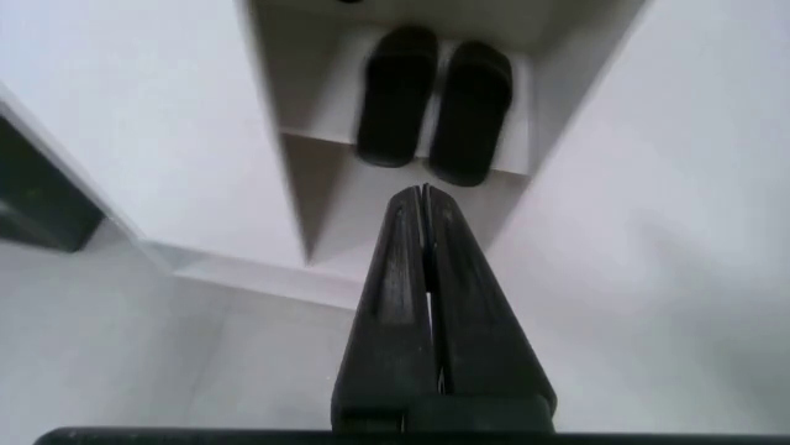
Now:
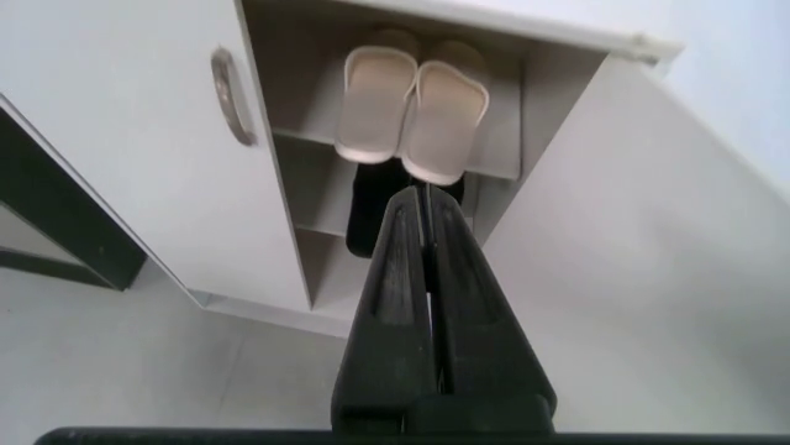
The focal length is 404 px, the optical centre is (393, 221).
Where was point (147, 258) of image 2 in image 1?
[104, 218]
